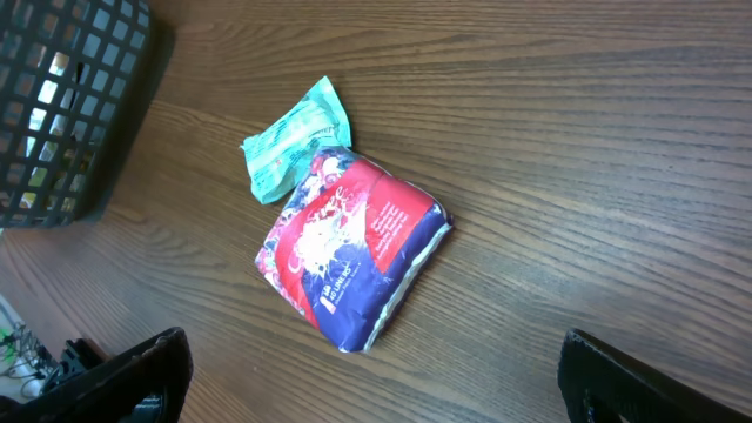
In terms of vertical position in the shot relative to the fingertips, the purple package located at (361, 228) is further up.
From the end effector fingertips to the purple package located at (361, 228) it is 0.191 m.
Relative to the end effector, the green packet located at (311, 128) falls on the left.
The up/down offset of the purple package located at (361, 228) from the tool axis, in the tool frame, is 0.059 m down.
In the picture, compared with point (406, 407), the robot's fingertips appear higher.
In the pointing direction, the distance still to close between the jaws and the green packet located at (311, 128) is 0.285 m.
